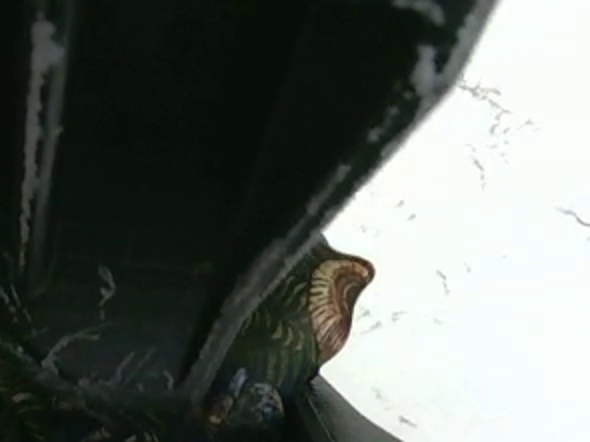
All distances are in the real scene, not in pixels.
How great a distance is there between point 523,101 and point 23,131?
13.6 centimetres

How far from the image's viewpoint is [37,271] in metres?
0.077

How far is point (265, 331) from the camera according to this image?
0.366 ft

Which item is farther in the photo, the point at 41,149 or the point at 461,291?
the point at 461,291

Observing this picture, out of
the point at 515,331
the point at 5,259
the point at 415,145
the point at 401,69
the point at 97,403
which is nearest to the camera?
the point at 401,69

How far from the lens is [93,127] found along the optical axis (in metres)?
0.064

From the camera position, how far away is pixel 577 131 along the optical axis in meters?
0.187

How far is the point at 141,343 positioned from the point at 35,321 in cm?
1.2

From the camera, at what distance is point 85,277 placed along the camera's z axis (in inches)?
3.07

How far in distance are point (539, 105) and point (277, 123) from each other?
12.9cm

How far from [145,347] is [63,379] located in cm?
1.3

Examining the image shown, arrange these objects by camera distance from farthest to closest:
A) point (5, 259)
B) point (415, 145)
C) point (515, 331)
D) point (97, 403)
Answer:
point (515, 331) → point (415, 145) → point (97, 403) → point (5, 259)

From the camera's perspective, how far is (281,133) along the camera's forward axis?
65mm

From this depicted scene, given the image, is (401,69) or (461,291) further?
(461,291)

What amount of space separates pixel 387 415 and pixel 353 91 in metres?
0.143

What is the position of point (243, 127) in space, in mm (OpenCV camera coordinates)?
(-4, -8, 66)

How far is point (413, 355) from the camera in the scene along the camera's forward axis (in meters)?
0.186

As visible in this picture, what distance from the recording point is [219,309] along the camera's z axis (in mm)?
84

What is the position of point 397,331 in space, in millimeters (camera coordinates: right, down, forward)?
(23, 25, 182)

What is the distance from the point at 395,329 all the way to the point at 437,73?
13.4 cm

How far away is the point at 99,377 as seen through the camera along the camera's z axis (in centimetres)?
9.3

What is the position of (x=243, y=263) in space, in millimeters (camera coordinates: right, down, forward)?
(-5, 4, 77)

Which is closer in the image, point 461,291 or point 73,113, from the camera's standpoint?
point 73,113
